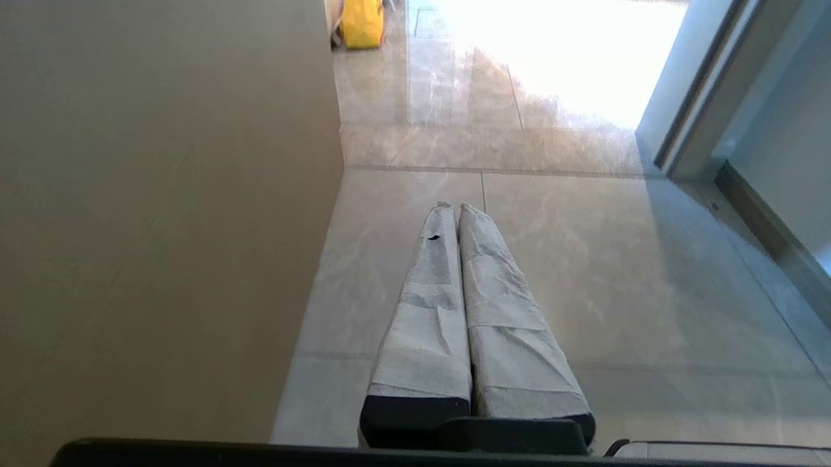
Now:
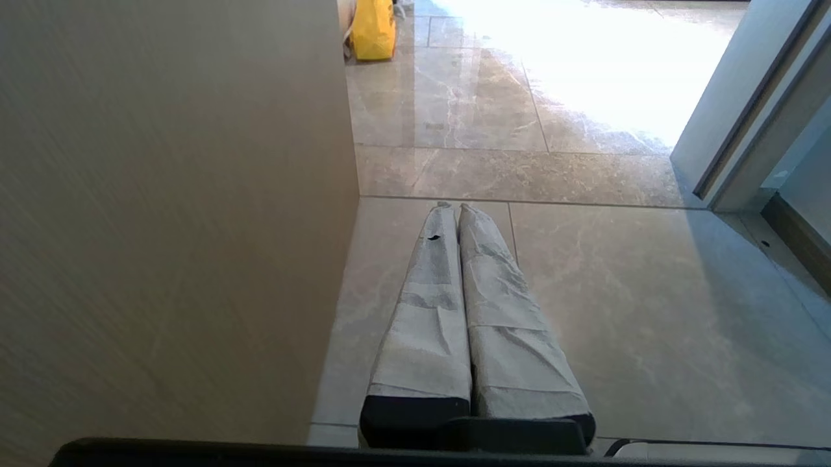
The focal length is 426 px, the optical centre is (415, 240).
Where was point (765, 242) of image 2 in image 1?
[714, 206]
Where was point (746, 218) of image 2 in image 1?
[700, 185]
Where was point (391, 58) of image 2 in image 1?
[379, 46]
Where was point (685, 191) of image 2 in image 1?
[646, 161]
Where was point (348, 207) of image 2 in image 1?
[332, 173]
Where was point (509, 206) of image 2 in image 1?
[482, 176]
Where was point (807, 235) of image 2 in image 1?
[749, 197]
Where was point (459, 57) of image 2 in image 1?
[444, 45]
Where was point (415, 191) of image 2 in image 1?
[396, 163]
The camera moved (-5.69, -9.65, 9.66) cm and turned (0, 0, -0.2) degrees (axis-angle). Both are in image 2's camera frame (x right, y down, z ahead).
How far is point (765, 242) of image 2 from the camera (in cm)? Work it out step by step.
In image 1: (714, 206)
Lens distortion: small
Corrected for the turn = (714, 206) rotated by (0, 0, 0.2) degrees = (714, 207)
Shift in x = 714 - 765 = -51 px
Pixels from centre = 714 - 415 = 299 px
Depth = (focal length * move right - pixels from centre * move ahead) / shift = (426 * (-5.69) - 299 * 9.66) / (-51) = (-2423.94 - 2888.34) / (-51) = -5312.28 / (-51) = 104.2 cm
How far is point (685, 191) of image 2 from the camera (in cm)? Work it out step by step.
In image 1: (646, 161)
Lens distortion: small
Corrected for the turn = (646, 161) rotated by (0, 0, 0.2) degrees = (646, 162)
Shift in x = 646 - 685 = -39 px
Pixels from centre = 646 - 415 = 231 px
Depth = (focal length * move right - pixels from centre * move ahead) / shift = (426 * (-5.69) - 231 * 9.66) / (-39) = (-2423.94 - 2231.46) / (-39) = -4655.4 / (-39) = 119.4 cm
